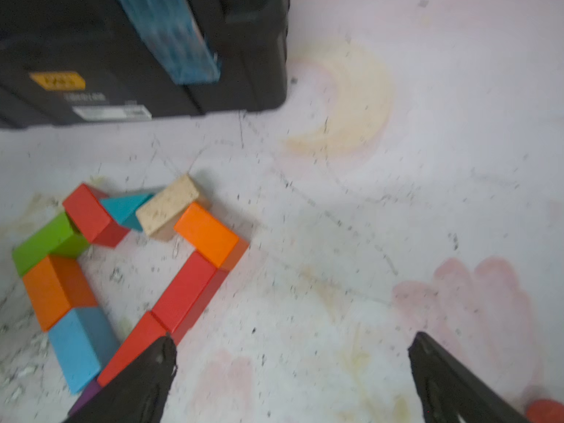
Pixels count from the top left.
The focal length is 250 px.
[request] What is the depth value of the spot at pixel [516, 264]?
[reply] About 7.9 in
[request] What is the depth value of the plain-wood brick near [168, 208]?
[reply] About 9.3 in
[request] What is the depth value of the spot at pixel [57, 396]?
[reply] About 9.1 in
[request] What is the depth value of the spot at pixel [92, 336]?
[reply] About 8.5 in
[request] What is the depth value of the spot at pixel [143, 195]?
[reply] About 9.6 in
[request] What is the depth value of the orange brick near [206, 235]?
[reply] About 8.7 in
